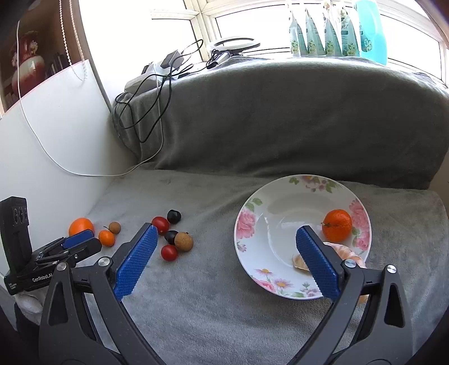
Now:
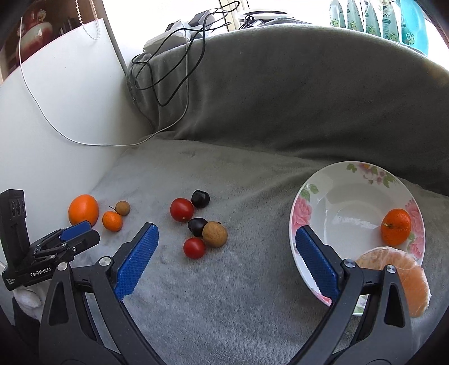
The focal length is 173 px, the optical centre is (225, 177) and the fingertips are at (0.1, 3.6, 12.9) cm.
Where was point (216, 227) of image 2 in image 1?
[183, 236]
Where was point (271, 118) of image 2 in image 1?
[229, 146]
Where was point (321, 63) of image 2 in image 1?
[261, 97]
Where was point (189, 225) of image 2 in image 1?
[165, 236]
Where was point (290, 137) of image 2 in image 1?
[247, 160]
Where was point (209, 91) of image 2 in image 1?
[178, 128]
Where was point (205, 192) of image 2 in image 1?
[177, 211]
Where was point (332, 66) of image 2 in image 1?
[270, 97]
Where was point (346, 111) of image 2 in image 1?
[289, 133]
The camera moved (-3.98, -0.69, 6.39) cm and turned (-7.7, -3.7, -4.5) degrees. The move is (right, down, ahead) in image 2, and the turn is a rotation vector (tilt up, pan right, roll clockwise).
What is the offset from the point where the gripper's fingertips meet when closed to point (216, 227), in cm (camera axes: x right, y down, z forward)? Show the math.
Match in image 1: (183, 236)
Lens distortion: too large to triangulate
Depth by eye ~ 18.2 cm
Right of the camera = (x - centre x) * depth / focal length = (216 - 225) * 18.2 / 173 = -0.9 cm
Down from the camera = (y - centre y) * depth / focal length = (227 - 177) * 18.2 / 173 = 5.3 cm
From the fingertips = (right, down, depth) - fingertips = (-0.9, 5.3, 18.2) - (0.1, 3.6, 12.9) = (-1.0, 1.7, 5.3) cm
If I closed now, would that point be between the fingertips? no
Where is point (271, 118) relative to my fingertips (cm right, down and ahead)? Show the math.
Match in image 1: (229, 146)
Lens distortion: too large to triangulate
Depth by eye ~ 26.1 cm
Right of the camera ~ 7.4 cm
Down from the camera ~ -9.5 cm
From the fingertips = (right, down, depth) - fingertips = (7.4, -9.5, 26.1) - (0.1, 3.6, 12.9) = (7.3, -13.1, 13.2) cm
If I closed now, would that point be between the fingertips? no
